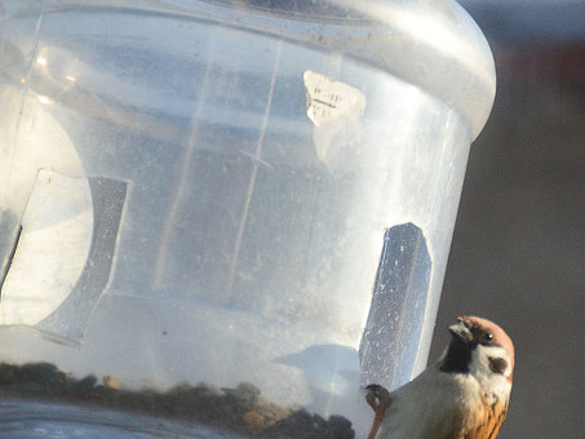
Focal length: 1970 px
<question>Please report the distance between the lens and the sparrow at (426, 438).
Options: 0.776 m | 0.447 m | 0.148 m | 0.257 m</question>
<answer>0.776 m</answer>
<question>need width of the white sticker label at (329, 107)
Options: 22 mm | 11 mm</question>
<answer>22 mm</answer>
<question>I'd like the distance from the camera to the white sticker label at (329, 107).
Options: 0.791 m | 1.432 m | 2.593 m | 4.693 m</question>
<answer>0.791 m</answer>
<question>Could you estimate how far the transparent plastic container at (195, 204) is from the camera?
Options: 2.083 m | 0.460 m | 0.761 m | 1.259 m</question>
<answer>0.761 m</answer>
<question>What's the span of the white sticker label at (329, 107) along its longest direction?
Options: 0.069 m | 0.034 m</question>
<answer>0.034 m</answer>
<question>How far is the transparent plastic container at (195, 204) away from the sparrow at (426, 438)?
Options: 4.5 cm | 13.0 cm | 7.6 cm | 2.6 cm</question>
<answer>13.0 cm</answer>
